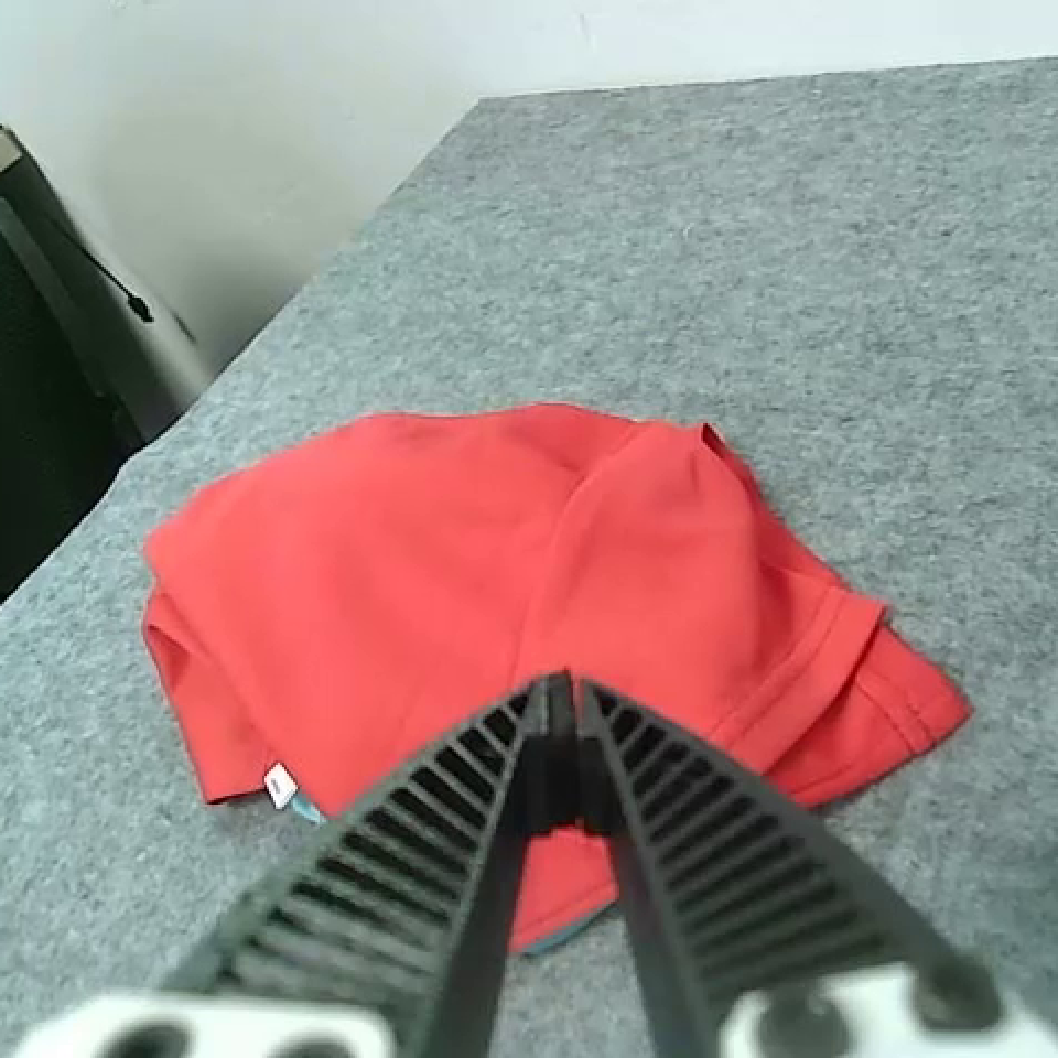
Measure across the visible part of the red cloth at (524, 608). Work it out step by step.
Real span ≈ 23.8 cm
Opposite edges: (146, 617), (875, 600)
Span in pixels = √((875 − 146)² + (617 − 600)²) = 729 px
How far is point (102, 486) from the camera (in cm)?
57.5
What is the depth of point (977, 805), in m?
0.239
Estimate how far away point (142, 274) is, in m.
0.940
